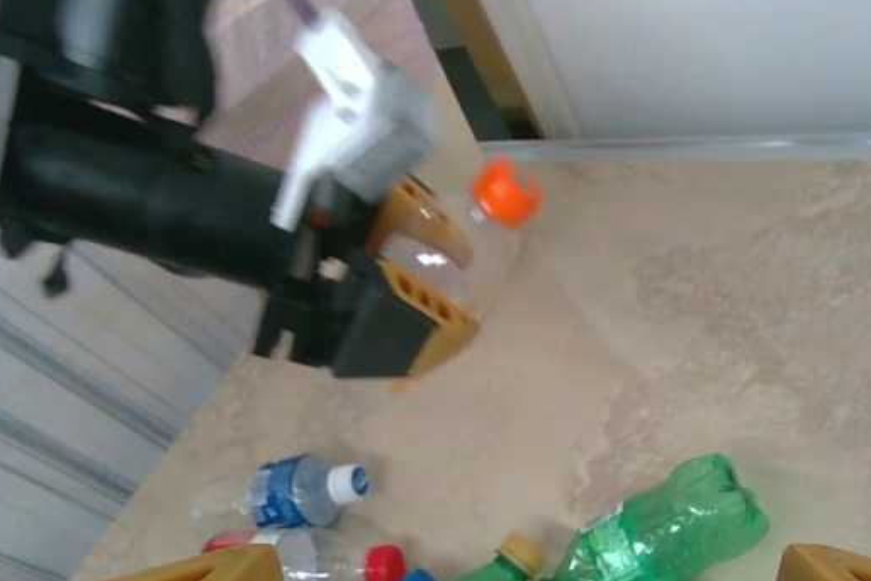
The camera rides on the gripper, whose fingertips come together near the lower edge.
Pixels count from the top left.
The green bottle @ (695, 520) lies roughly 0.32m from the fingertips.
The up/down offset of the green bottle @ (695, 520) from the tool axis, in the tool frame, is 0.20m down.
